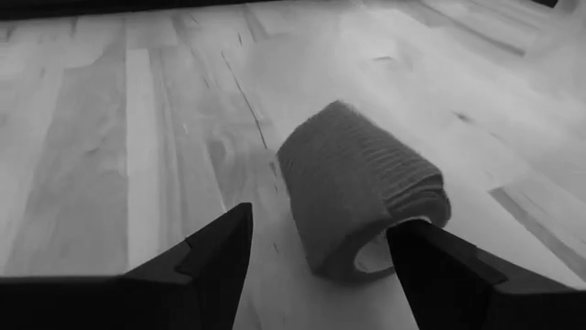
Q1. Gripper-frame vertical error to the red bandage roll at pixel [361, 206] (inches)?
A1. 0.5 inches up

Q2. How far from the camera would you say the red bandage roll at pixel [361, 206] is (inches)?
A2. approximately 3.5 inches

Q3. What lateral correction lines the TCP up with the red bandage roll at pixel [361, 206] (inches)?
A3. 0.4 inches right

